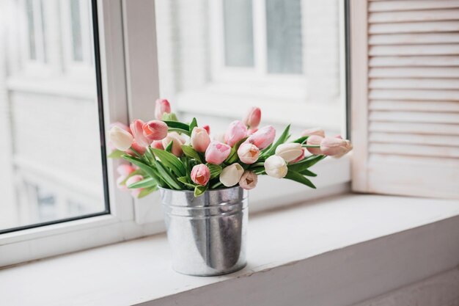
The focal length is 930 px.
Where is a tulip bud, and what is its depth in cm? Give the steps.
Position in the image: (335, 147)
Edge pixels: (320, 146), (351, 147)
Size in the image = √((351 - 320)² + (147 - 146)²) = 31 px
Actual size ≈ 5.3 cm
Depth = focal length · actual size / size in the image = 930 · 5.3 / 31 = 159.0 cm
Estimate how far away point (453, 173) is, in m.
1.979
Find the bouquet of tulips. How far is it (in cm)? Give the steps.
Position in the image: (216, 156)
Edge pixels: (111, 154), (350, 147)
Size in the image = √((350 - 111)² + (154 - 147)²) = 239 px
Actual size ≈ 39.8 cm
Depth = focal length · actual size / size in the image = 930 · 39.8 / 239 = 154.9 cm
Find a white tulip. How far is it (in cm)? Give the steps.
Position in the image: (289, 151)
Edge pixels: (276, 152), (302, 150)
Size in the image = √((302 - 276)² + (152 - 150)²) = 26 px
Actual size ≈ 4.4 cm
Depth = focal length · actual size / size in the image = 930 · 4.4 / 26 = 157.4 cm
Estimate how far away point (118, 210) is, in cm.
177.5
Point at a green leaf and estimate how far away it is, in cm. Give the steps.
Position in the image: (306, 163)
Edge pixels: (288, 169), (325, 155)
Size in the image = √((325 - 288)² + (169 - 155)²) = 40 px
Actual size ≈ 6.8 cm
Depth = focal length · actual size / size in the image = 930 · 6.8 / 40 = 158.1 cm
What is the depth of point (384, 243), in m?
1.788
